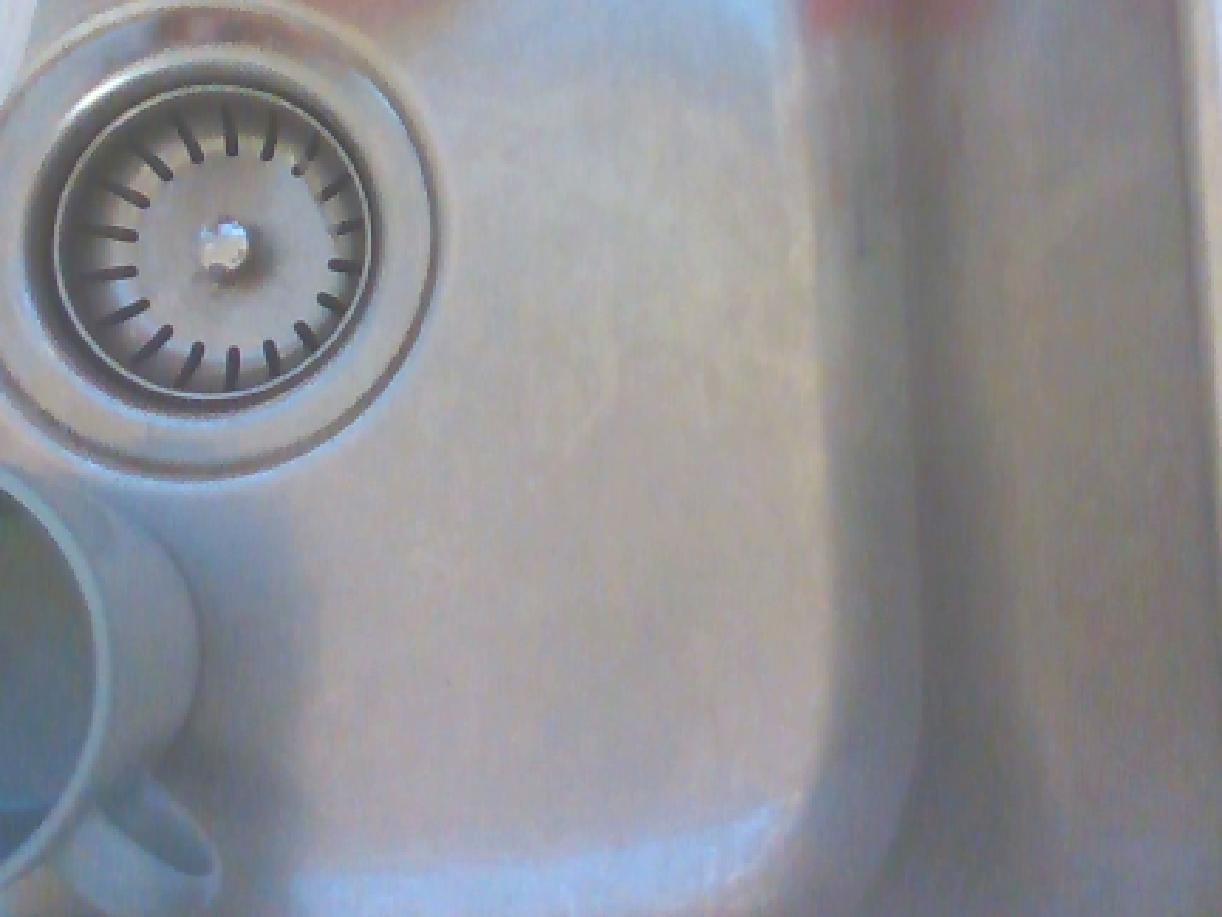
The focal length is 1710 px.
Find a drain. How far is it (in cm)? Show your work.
Pixel: (216, 233)
Edges: (214, 86), (214, 403)
Apparent span = 403 - 86 = 317 px
Real span: about 7.7 cm
Depth = focal length * real span / apparent span = 1710 * 7.7 / 317 = 41.5 cm
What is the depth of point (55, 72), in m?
0.417
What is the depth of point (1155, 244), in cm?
22.9
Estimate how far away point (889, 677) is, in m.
0.409
